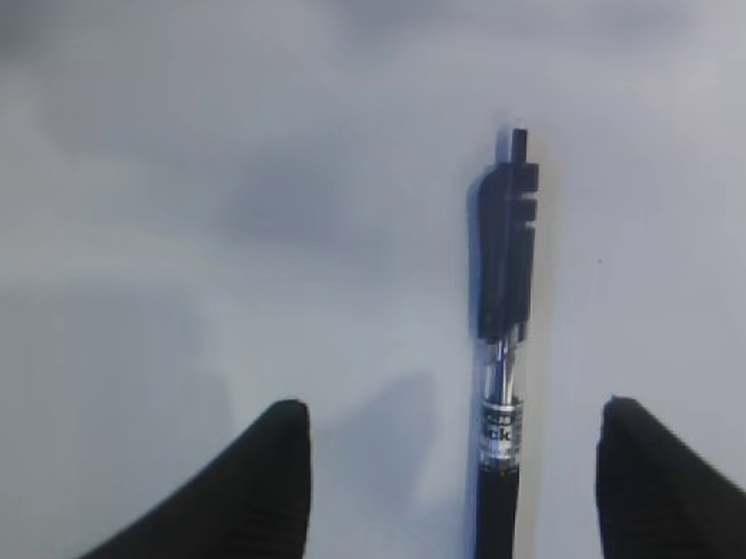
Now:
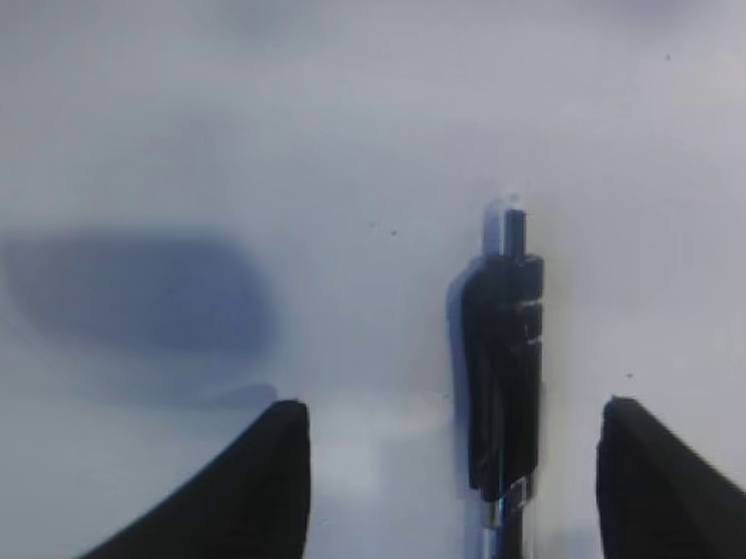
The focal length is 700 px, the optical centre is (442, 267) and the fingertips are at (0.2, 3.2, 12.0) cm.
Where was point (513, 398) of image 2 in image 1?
[513, 265]
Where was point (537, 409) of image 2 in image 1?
[529, 275]
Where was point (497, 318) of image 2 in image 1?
[503, 206]
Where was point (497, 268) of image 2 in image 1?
[505, 169]
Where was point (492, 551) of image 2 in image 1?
[492, 382]
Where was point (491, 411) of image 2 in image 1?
[496, 275]
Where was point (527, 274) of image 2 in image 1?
[526, 174]
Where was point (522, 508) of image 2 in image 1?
[515, 347]
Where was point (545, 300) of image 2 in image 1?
[539, 196]
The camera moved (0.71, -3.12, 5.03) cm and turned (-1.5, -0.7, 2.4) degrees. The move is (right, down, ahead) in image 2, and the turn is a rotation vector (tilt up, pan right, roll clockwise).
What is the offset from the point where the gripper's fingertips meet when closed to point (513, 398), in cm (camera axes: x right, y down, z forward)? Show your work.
In image 1: (513, 265)
Lens distortion: small
With the camera's turn undone = (513, 265) rotated by (1.5, 0.7, -2.4) degrees = (521, 244)
Shift in y = 244 - 398 = -154 px
Pixels from centre = 244 - 267 = -23 px
Depth = (focal length × move down - pixels from centre × move ahead) / shift = (700 × (-3.12) - (-23) × 5.03) / (-154) = (-2184 - (-115.69)) / (-154) = -2068.31 / (-154) = 13.4 cm
Right of the camera = (x - centre x) × depth / focal length = (513 - 442) × 13.4 / 700 = 1.4 cm
Down from the camera = (y - centre y) × depth / focal length = (398 - 267) × 13.4 / 700 = 2.5 cm
Offset = (right, down, depth) - fingertips = (1.4, 2.5, 13.4) - (0.2, 3.2, 12.0) = (1.2, -0.7, 1.4) cm
Would closing now pinch that exact spot? no
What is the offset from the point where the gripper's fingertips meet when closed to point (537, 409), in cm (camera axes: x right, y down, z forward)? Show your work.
In image 1: (529, 275)
Lens distortion: small
With the camera's turn undone = (529, 275) rotated by (1.5, 0.7, -2.4) degrees = (538, 253)
Shift in y = 253 - 409 = -156 px
Pixels from centre = 253 - 267 = -14 px
Depth = (focal length × move down - pixels from centre × move ahead) / shift = (700 × (-3.12) - (-14) × 5.03) / (-156) = (-2184 - (-70.42)) / (-156) = -2113.58 / (-156) = 13.5 cm
Right of the camera = (x - centre x) × depth / focal length = (537 - 442) × 13.5 / 700 = 1.8 cm
Down from the camera = (y - centre y) × depth / focal length = (409 - 267) × 13.5 / 700 = 2.7 cm
Offset = (right, down, depth) - fingertips = (1.8, 2.7, 13.5) - (0.2, 3.2, 12.0) = (1.6, -0.5, 1.5) cm
Would closing now pinch that exact spot? no
